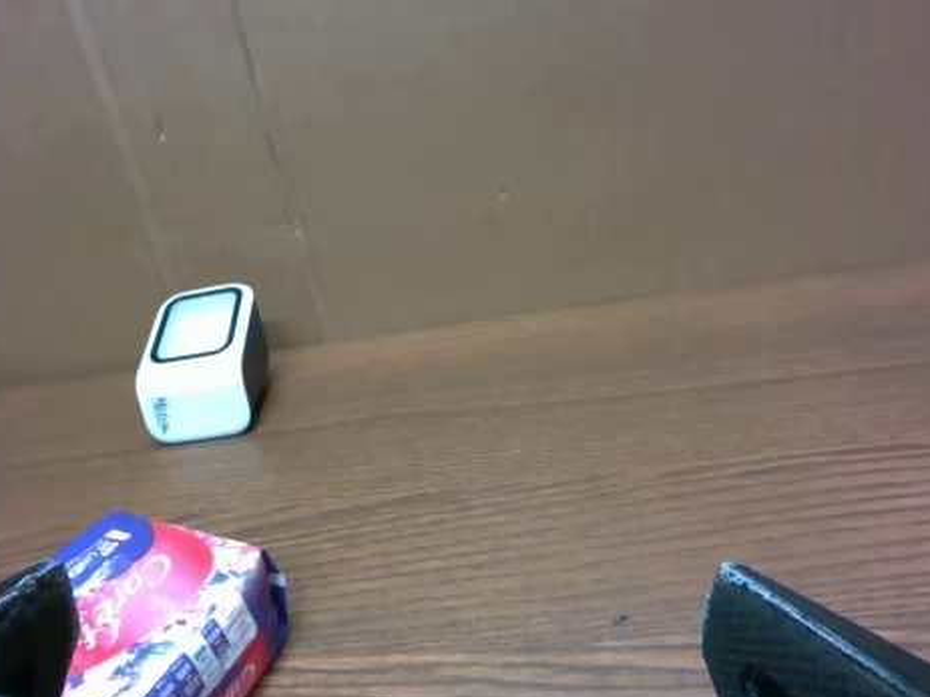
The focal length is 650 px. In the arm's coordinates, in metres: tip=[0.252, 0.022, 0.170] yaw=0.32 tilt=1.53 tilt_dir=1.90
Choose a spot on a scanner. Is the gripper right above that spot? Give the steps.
Scanner: pixel (201, 366)
Spot straight below the gripper: below the picture
Gap right in the picture: about -0.174 m
Gap up in the picture: about 0.382 m
Picture right, in the arm's axes = (cos(yaw), sin(yaw)) = (cos(0.32), sin(0.32)) = (0.949, 0.315)
Picture up, in the arm's axes = (-sin(yaw), cos(yaw)) = (-0.315, 0.949)
Move = gap right * picture right + gap up * picture up = -0.174 * (0.949, 0.315) + 0.382 * (-0.315, 0.949) = (-0.285, 0.308) m
New position = tip + move = (0.252, 0.022) + (-0.285, 0.308) = (-0.033, 0.330) m
Length of the move = sqrt((-0.285)^2 + 0.308^2) = 0.420 m
Lined up (within 0.02 m)? 0.420 >= 0.02, so no
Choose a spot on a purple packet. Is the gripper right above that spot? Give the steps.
Purple packet: pixel (161, 615)
Spot straight below the gripper: below the picture
Gap right in the picture: about -0.124 m
Gap up in the picture: about 0.131 m
Picture right, in the arm's axes = (cos(yaw), sin(yaw)) = (cos(0.32), sin(0.32)) = (0.949, 0.315)
Picture up, in the arm's axes = (-sin(yaw), cos(yaw)) = (-0.315, 0.949)
Move = gap right * picture right + gap up * picture up = -0.124 * (0.949, 0.315) + 0.131 * (-0.315, 0.949) = (-0.159, 0.085) m
New position = tip + move = (0.252, 0.022) + (-0.159, 0.085) = (0.093, 0.107) m
Length of the move = sqrt((-0.159)^2 + 0.085^2) = 0.180 m
Lined up (within 0.02 m)? 0.180 >= 0.02, so no
